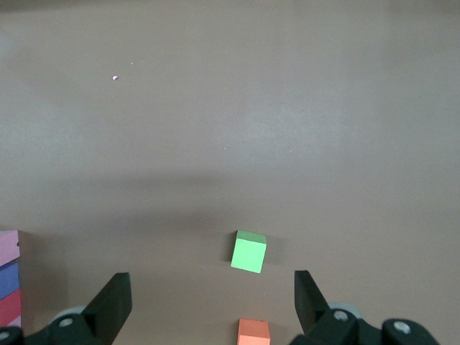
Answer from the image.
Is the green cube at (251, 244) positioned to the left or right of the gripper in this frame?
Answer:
Right
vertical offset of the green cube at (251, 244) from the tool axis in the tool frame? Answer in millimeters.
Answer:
122 millimeters down
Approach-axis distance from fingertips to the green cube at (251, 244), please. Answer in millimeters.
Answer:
367 millimeters
